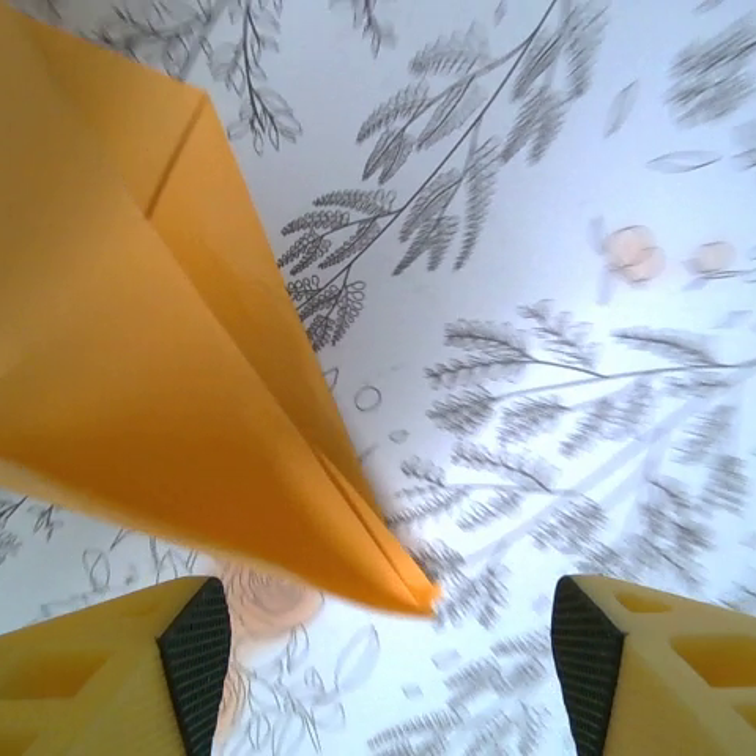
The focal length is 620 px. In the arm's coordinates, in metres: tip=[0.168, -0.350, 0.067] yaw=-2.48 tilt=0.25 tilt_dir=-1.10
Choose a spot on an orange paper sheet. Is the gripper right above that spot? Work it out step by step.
Orange paper sheet: pixel (93, 350)
Where the gripper would land: (378, 472)
Error right in the picture ≈ -0.064 m
Error up in the picture ≈ 0.032 m
Picture right, in the arm's axes = (cos(yaw), sin(yaw)) = (cos(-2.48), sin(-2.48)) = (-0.789, -0.614)
Picture up, in the arm's axes = (-sin(yaw), cos(yaw)) = (0.614, -0.789)
Move = error right × picture right + error up × picture up = -0.064 × (-0.789, -0.614) + 0.032 × (0.614, -0.789) = (0.070, 0.014) m
Target = tip + move = (0.168, -0.350) + (0.070, 0.014) = (0.238, -0.336) m
Length of the move = √(0.070² + 0.014²) = 0.071 m
Lined up (within 0.02 m)? 0.071 ≥ 0.02, so no
